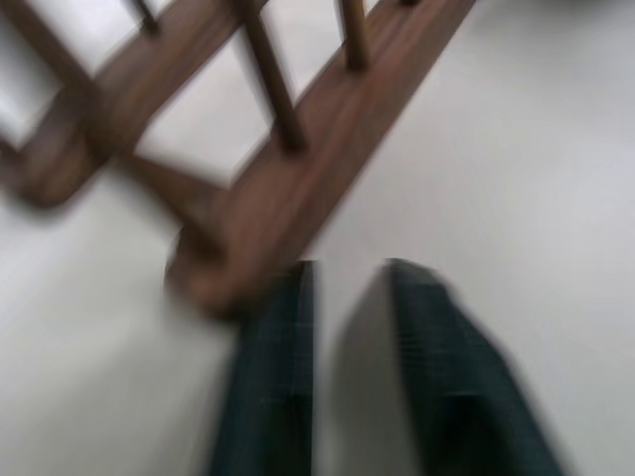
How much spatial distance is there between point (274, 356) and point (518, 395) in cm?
4.0

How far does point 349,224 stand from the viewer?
115 mm

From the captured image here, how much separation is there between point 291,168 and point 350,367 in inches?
2.08

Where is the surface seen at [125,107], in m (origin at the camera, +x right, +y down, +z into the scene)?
(-0.074, -0.051, 0.149)

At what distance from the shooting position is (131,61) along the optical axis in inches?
6.16

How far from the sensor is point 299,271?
3.72 inches

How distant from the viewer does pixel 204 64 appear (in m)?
0.174

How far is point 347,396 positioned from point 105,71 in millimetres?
155

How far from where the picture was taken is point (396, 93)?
12.5cm

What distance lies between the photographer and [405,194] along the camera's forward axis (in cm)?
11.6

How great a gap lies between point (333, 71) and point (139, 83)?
8.3cm

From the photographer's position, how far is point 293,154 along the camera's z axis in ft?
0.348

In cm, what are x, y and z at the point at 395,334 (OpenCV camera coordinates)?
(1.7, 2.1, 8.6)

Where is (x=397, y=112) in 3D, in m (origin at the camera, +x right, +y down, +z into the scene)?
(0.026, -0.043, 0.130)

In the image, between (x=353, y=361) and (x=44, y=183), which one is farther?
(x=44, y=183)

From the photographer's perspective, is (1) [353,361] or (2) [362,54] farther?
(2) [362,54]

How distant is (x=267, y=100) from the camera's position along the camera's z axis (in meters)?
0.091

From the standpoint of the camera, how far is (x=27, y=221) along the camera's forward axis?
0.149m

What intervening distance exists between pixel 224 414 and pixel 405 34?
0.123m

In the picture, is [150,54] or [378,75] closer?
[378,75]

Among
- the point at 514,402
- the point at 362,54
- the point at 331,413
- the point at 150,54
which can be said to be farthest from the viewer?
the point at 150,54

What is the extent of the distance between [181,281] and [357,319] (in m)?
0.044

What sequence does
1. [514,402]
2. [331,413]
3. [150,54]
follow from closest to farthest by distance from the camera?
[514,402] < [331,413] < [150,54]
